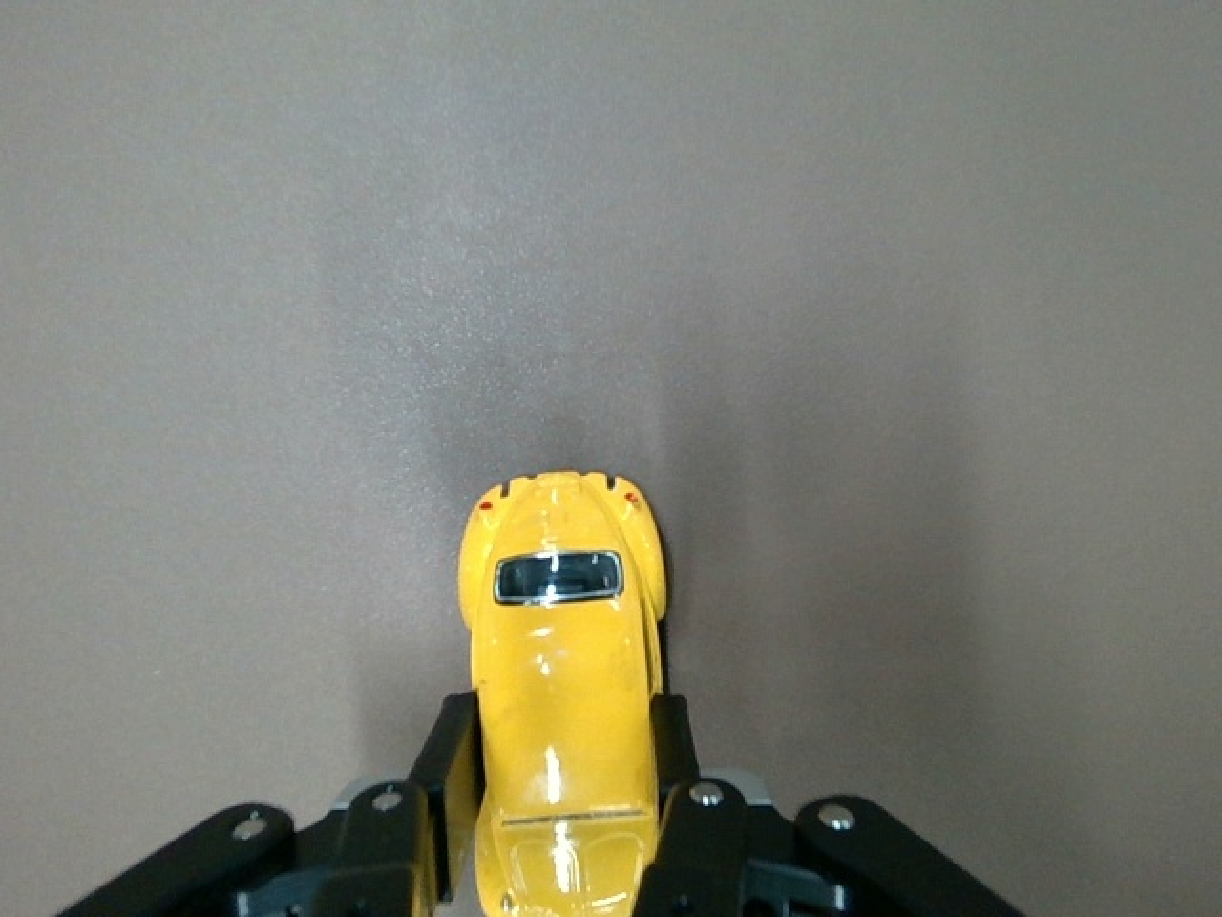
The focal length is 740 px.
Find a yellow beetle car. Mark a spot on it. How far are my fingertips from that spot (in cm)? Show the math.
Where the fingertips would meet: pixel (566, 730), depth: about 16.4 cm
Yellow beetle car: pixel (562, 574), depth: about 15.4 cm
Forward = object depth - fingertip depth = 15.4 - 16.4 = -1.0 cm
Right of the fingertips: about 0.0 cm
Down from the fingertips: about -3.6 cm
Straight-line distance = sqrt(forward^2 + right^2 + down^2) = sqrt((-1.0)^2 + 0.0^2 + (-3.6)^2) = 3.7 cm
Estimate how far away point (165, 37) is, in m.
0.18
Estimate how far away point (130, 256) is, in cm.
17.9
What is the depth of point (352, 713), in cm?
18.3
